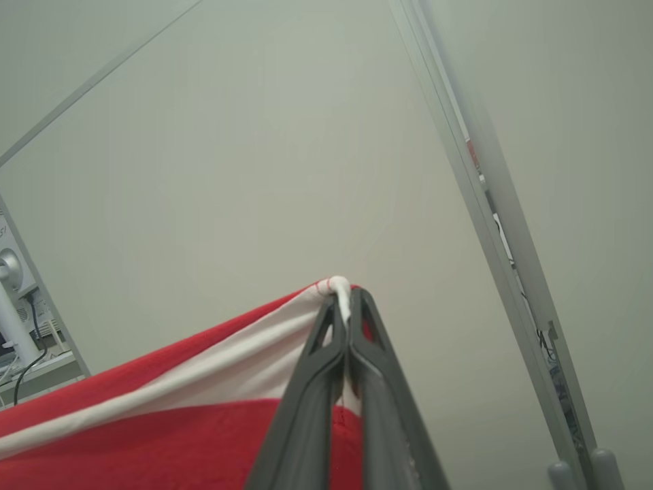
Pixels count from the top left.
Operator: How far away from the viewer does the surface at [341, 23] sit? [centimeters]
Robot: Approximately 54.4 cm
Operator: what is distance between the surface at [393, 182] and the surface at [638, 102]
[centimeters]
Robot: Approximately 37.0 cm
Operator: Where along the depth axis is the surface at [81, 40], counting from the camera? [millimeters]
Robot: Approximately 668 mm
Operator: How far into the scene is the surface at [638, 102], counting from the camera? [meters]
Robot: Approximately 0.451 m
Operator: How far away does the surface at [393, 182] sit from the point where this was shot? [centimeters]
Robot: Approximately 56.3 cm
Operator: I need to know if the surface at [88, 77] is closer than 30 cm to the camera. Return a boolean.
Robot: False
